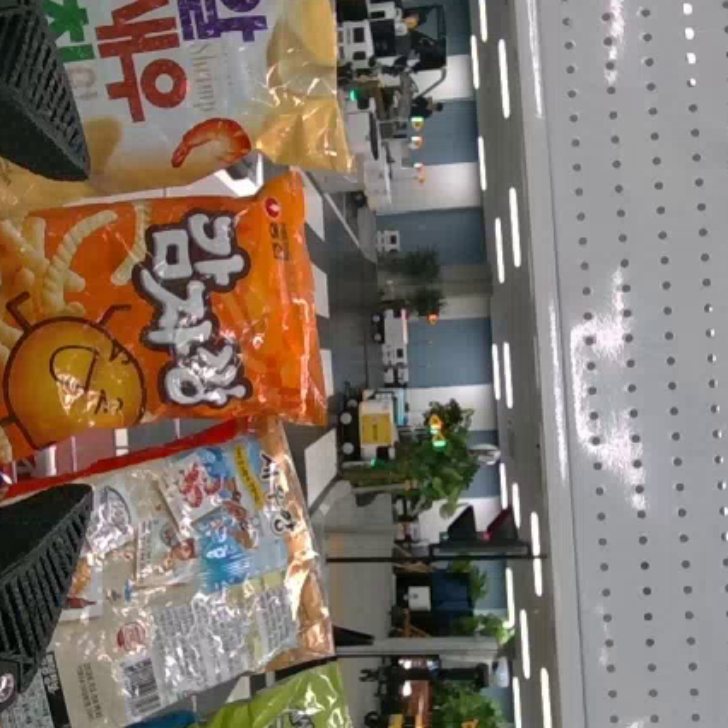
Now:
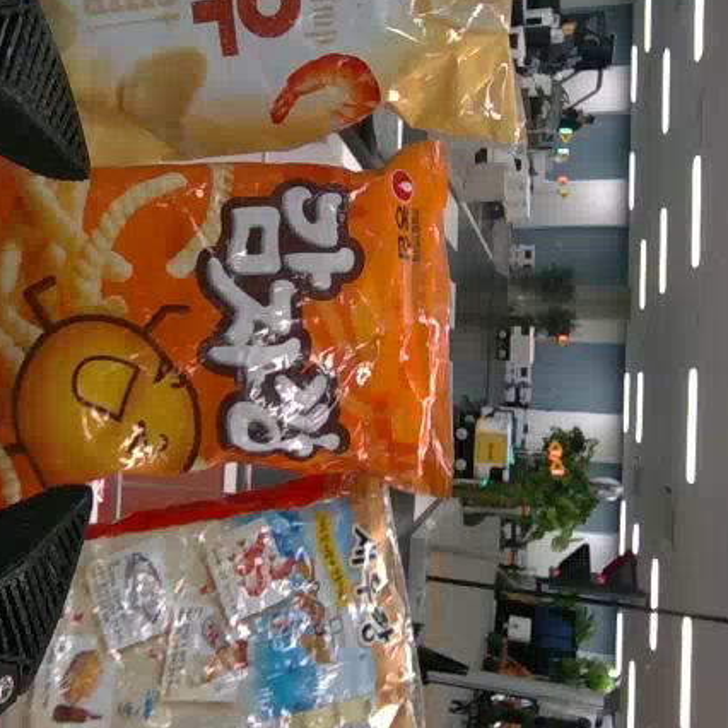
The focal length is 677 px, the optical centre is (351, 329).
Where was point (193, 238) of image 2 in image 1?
[127, 256]
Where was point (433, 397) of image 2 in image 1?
[307, 355]
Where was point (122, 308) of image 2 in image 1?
[81, 310]
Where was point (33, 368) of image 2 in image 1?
[18, 359]
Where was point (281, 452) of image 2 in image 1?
[204, 402]
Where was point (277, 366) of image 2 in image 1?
[197, 341]
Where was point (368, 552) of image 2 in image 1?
[273, 470]
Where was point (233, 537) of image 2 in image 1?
[175, 468]
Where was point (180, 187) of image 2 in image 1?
[112, 220]
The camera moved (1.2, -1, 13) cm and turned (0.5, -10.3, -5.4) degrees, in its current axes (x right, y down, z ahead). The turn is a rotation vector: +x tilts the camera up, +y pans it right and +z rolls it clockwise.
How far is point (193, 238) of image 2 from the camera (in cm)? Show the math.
Same point in image 1: (127, 256)
Lens distortion: small
Without the rotation = (127, 256) rotated by (-0.5, 10.3, 5.4) degrees = (263, 250)
Disparity in x = 263 - 193 = 70 px
Pixels from centre = 263 - 351 = -88 px
Depth = (focal length * move right - pixels from centre * move ahead) / disparity = (677 * 1.2 - (-88) * 13) / 70 = (812.4 - (-1144)) / 70 = 1956.4 / 70 = 27.9 cm
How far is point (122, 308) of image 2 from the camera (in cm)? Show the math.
Same point in image 1: (81, 310)
Lens distortion: small
Without the rotation = (81, 310) rotated by (-0.5, 10.3, 5.4) degrees = (216, 298)
Disparity in x = 216 - 122 = 94 px
Pixels from centre = 216 - 351 = -135 px
Depth = (focal length * move right - pixels from centre * move ahead) / disparity = (677 * 1.2 - (-135) * 13) / 94 = (812.4 - (-1755)) / 94 = 2567.4 / 94 = 27.3 cm
